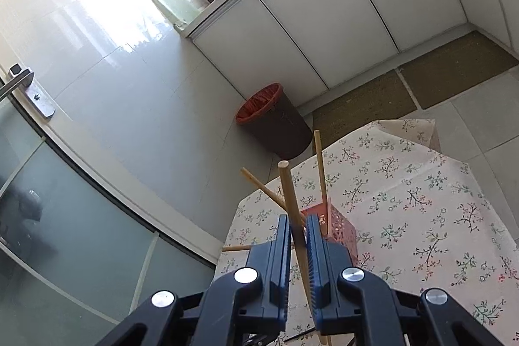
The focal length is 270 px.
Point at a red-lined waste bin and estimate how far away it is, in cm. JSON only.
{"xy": [269, 116], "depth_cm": 111.0}
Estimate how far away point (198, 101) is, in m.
1.067
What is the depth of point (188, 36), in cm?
113.0
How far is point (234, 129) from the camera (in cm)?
120.2
